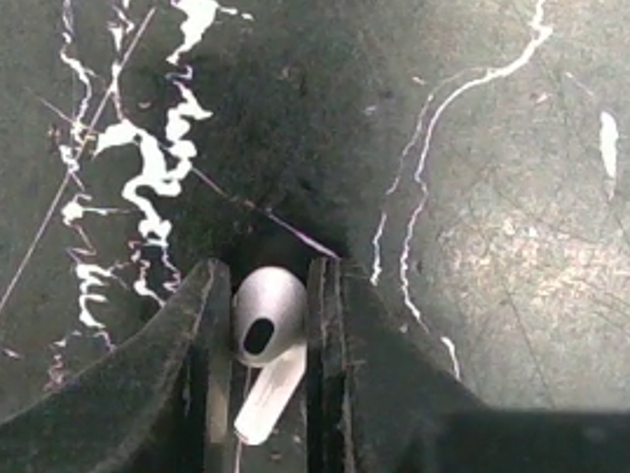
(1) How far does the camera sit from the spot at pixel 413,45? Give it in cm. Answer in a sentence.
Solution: From the lens, the spot at pixel 413,45 is about 13.9 centimetres away.
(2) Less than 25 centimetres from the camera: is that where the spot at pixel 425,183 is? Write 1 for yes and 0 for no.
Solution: 1
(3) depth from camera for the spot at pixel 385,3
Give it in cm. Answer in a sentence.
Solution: In camera coordinates, the spot at pixel 385,3 has a depth of 13.7 centimetres.
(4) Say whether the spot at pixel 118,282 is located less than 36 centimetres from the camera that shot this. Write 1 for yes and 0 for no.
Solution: 1
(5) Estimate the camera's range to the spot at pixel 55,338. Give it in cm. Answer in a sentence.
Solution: Looking through the camera, the spot at pixel 55,338 is about 15.9 centimetres away.
